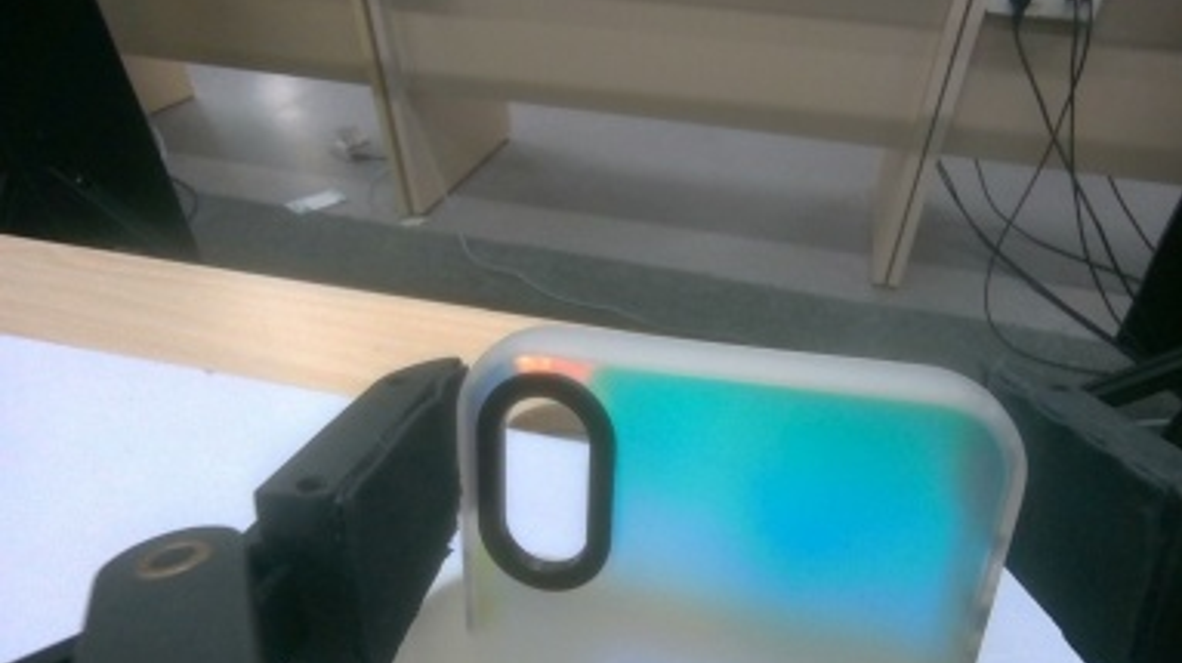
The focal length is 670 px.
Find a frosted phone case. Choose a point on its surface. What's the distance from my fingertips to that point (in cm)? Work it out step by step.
Where the fingertips would meet: pixel (707, 391), depth ≈ 11.2 cm
Frosted phone case: pixel (776, 590), depth ≈ 8.5 cm
Forward = object depth - fingertip depth = 8.5 - 11.2 = -2.7 cm
Right of the fingertips ≈ 0.7 cm
Down from the fingertips ≈ 2.4 cm
Total distance = √(forward² + right² + down²) = √((-2.7)² + 0.7² + 2.4²) = 3.7 cm
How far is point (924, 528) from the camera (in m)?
0.08
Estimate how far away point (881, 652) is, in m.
0.09
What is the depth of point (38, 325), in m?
0.34
